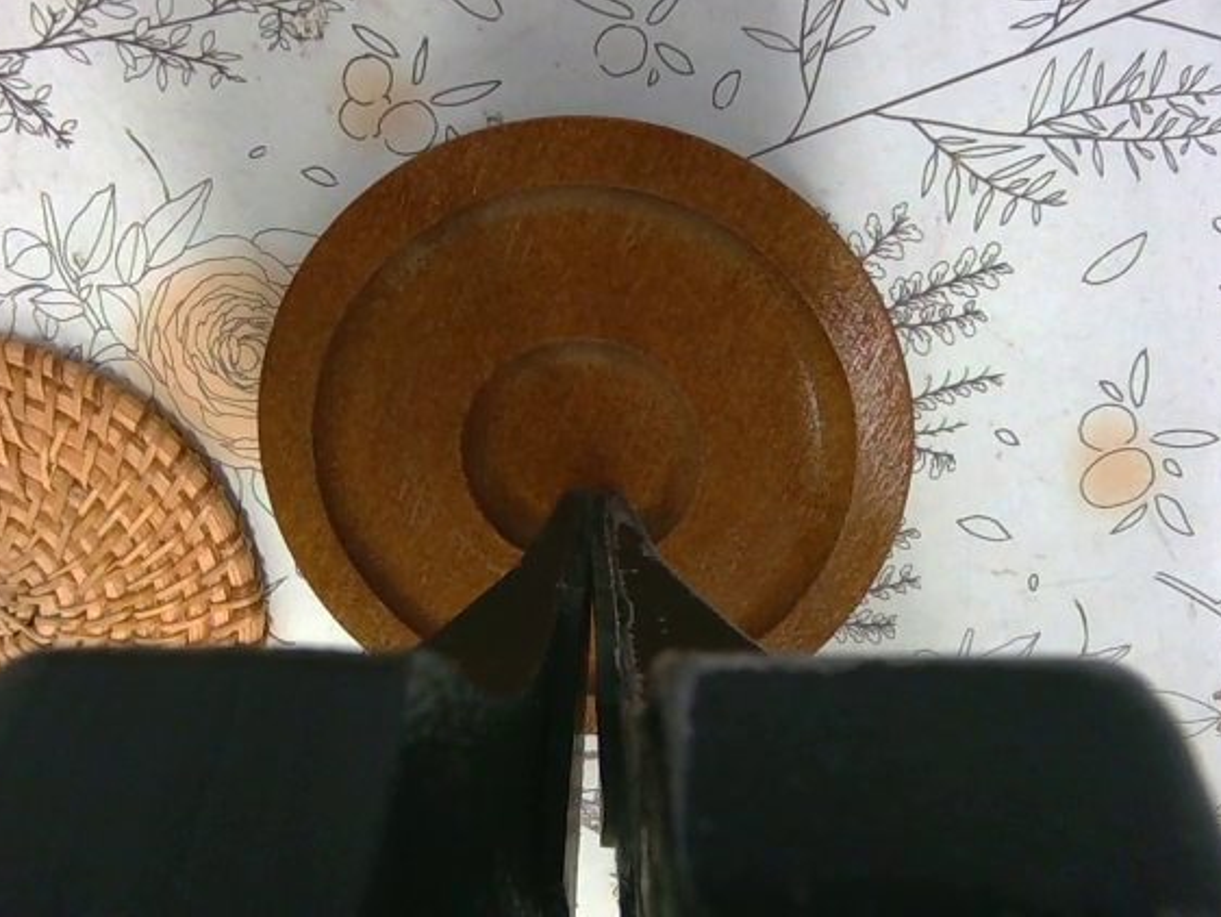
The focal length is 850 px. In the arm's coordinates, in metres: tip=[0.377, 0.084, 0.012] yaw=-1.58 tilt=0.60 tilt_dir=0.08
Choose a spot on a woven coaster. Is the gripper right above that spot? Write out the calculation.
Woven coaster: pixel (61, 520)
Spot straight below the gripper: (597, 496)
Error right in the picture ≈ -0.100 m
Error up in the picture ≈ -0.004 m
Picture right, in the arm's axes = (cos(yaw), sin(yaw)) = (cos(-1.58), sin(-1.58)) = (-0.009, -1.000)
Picture up, in the arm's axes = (-sin(yaw), cos(yaw)) = (1.000, -0.009)
Move = error right × picture right + error up × picture up = -0.100 × (-0.009, -1.000) + (-0.004) × (1.000, -0.009) = (-0.003, 0.100) m
Target = tip + move = (0.377, 0.084) + (-0.003, 0.100) = (0.374, 0.184) m
Length of the move = √((-0.003)² + 0.100²) = 0.100 m
Lined up (within 0.02 m)? 0.100 ≥ 0.02, so no
